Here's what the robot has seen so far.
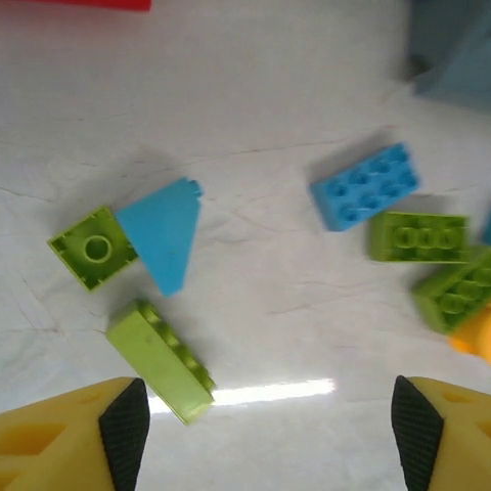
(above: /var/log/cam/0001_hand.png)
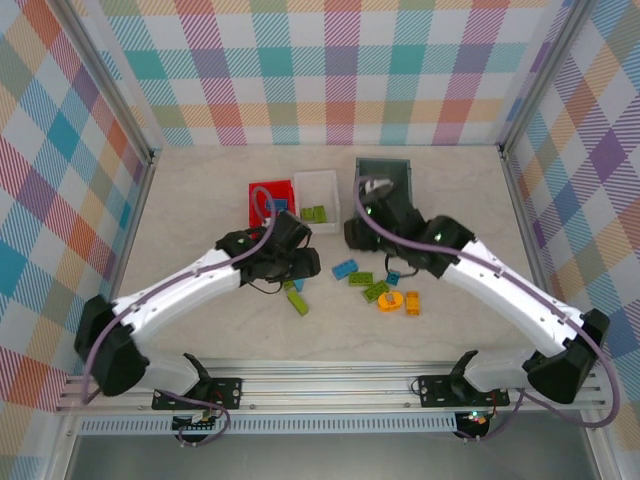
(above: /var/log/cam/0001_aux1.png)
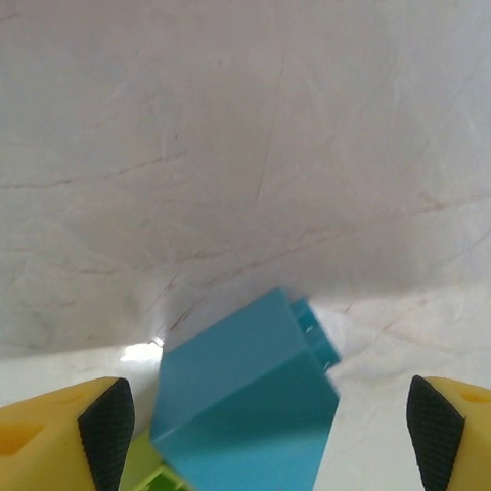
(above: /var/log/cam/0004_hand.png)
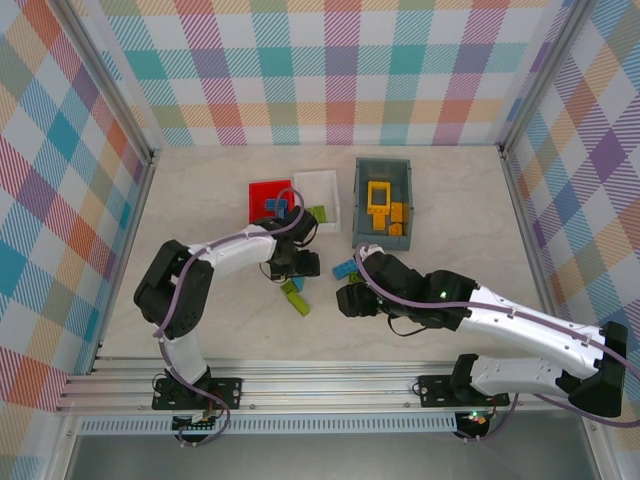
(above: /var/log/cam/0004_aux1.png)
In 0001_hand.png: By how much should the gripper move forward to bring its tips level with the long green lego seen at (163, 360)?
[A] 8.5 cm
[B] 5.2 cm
A
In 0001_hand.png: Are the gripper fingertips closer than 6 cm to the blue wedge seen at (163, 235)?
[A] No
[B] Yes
A
